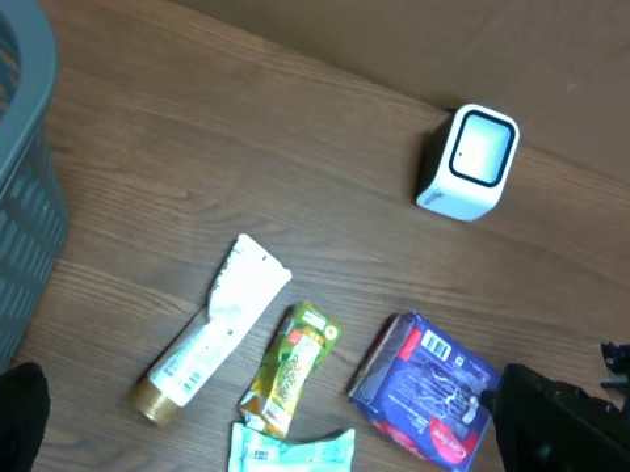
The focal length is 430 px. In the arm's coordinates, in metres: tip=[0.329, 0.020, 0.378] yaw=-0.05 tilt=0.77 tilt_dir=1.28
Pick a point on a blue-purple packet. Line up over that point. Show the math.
Blue-purple packet: at (421, 380)
Spot straight below the gripper: (184, 368)
Gap right in the picture ≈ 0.246 m
Gap up in the picture ≈ -0.012 m
Picture right, in the arm's axes = (cos(yaw), sin(yaw)) = (cos(-0.05), sin(-0.05)) = (0.999, -0.050)
Picture up, in the arm's axes = (-sin(yaw), cos(yaw)) = (0.050, 0.999)
Move = gap right · picture right + gap up · picture up = 0.246 · (0.999, -0.050) + (-0.012) · (0.050, 0.999) = (0.245, -0.024) m
New position = tip + move = (0.329, 0.020) + (0.245, -0.024) = (0.574, -0.004) m
Length of the move = √(0.245² + (-0.024)²) = 0.246 m
Lined up to begin with (within 0.02 m)? 0.246 ≥ 0.02, so no
